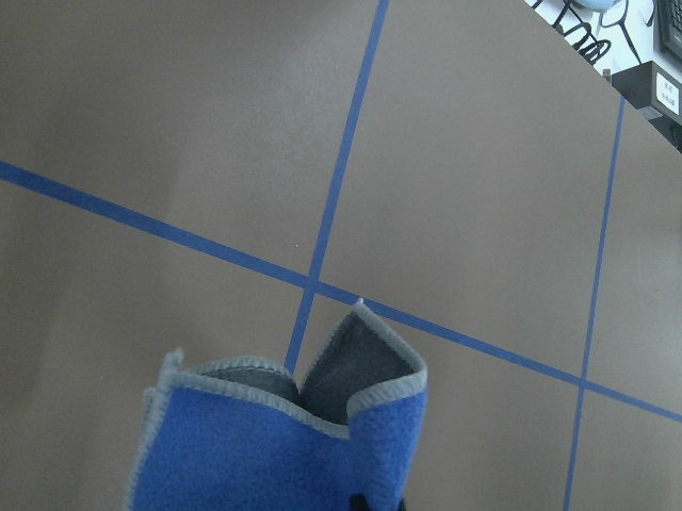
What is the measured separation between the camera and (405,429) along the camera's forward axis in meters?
0.151

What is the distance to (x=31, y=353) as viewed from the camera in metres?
0.288

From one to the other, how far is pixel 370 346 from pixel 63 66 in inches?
10.46

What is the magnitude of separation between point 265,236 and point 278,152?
2.65 inches

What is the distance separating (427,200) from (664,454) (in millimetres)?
555

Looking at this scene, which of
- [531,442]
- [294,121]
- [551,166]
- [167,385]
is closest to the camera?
[167,385]

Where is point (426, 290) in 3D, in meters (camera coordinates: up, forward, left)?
(-0.030, 0.465, -0.080)

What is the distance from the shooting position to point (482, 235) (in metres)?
0.512

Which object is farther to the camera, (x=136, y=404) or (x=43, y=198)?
(x=136, y=404)

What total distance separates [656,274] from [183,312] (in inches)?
26.79

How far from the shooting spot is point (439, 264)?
476 millimetres

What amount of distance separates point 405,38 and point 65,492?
44.8 cm

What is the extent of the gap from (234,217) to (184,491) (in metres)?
0.233

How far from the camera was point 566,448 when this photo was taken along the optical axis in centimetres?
57.2

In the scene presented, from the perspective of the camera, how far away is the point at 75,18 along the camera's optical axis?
0.311 metres

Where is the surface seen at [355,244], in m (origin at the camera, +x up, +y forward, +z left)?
(0.012, 0.422, -0.012)

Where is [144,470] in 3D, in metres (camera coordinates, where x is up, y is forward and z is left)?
(-0.069, 0.160, 0.064)

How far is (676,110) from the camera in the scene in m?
0.857

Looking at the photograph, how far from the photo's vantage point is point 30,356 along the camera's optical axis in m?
0.288

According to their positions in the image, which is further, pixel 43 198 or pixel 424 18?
pixel 424 18

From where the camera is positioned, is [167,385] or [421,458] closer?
[167,385]

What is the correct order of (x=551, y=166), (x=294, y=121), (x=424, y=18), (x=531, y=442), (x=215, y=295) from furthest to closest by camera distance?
(x=551, y=166) → (x=531, y=442) → (x=424, y=18) → (x=294, y=121) → (x=215, y=295)

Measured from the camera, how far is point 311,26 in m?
0.409
